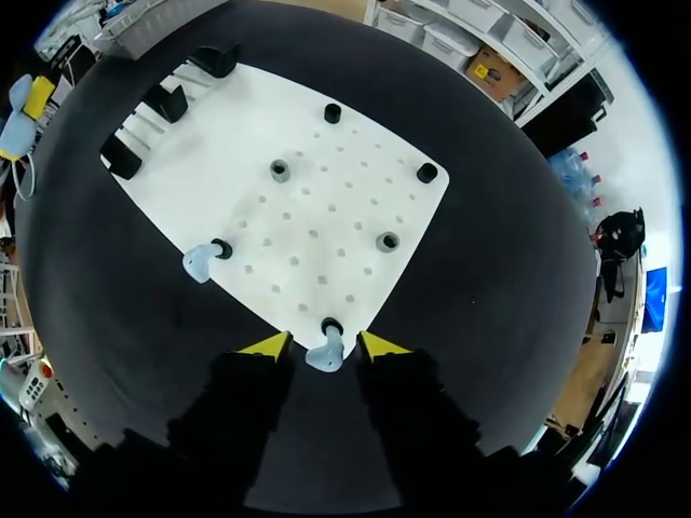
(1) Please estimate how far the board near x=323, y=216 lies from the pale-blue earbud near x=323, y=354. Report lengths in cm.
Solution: about 8.1 cm
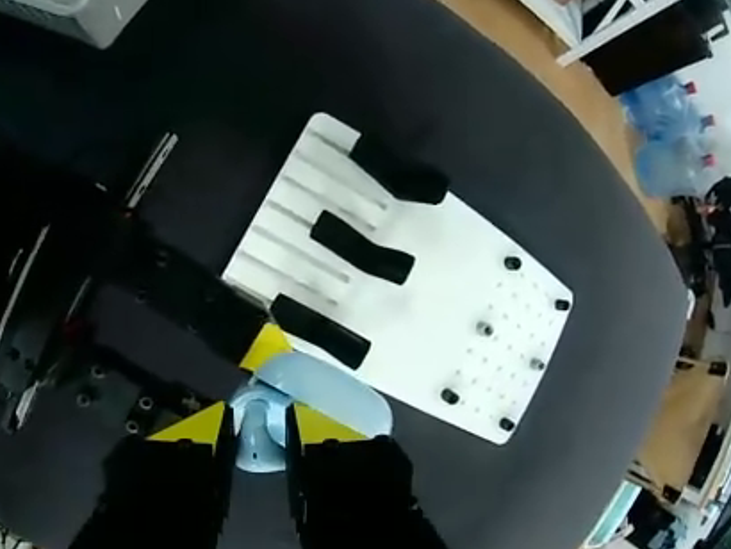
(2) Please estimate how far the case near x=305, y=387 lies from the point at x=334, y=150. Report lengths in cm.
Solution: about 19.0 cm
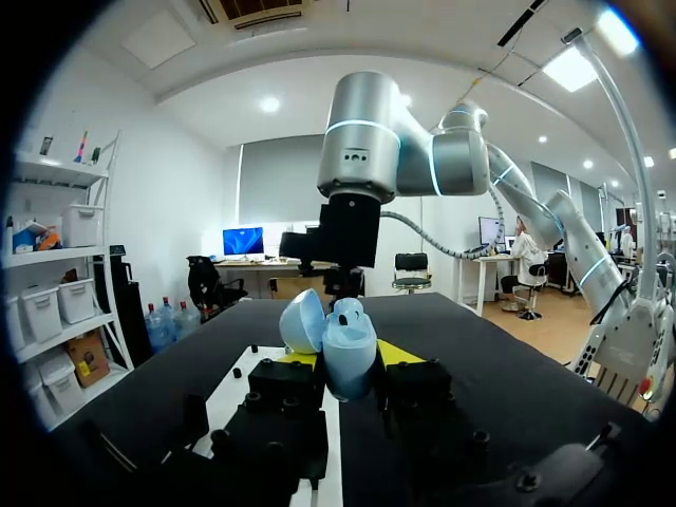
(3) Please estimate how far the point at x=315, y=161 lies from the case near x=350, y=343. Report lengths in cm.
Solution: about 295.0 cm
